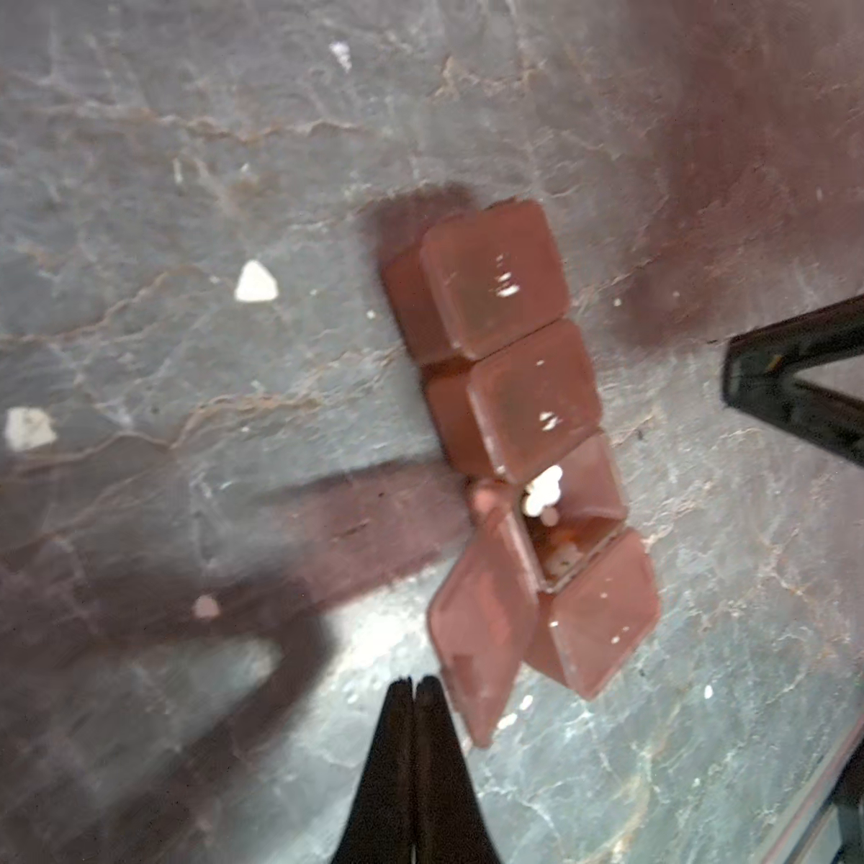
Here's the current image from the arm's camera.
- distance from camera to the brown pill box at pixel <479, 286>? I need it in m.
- 0.109 metres
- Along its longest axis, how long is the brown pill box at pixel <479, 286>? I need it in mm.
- 43 millimetres
